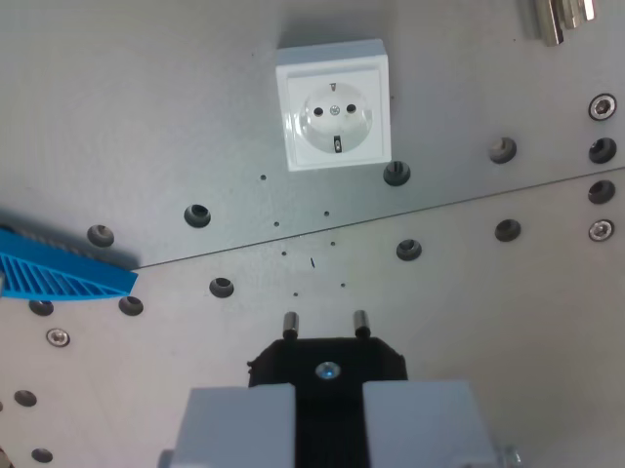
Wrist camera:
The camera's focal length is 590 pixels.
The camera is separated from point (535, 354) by 47 cm.
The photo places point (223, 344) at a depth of 46 cm.
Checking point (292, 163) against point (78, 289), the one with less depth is point (292, 163).
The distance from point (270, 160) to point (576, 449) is 37 cm.
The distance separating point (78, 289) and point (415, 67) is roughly 26 cm.
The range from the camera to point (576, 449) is 52 cm.
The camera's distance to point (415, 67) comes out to 37 cm.
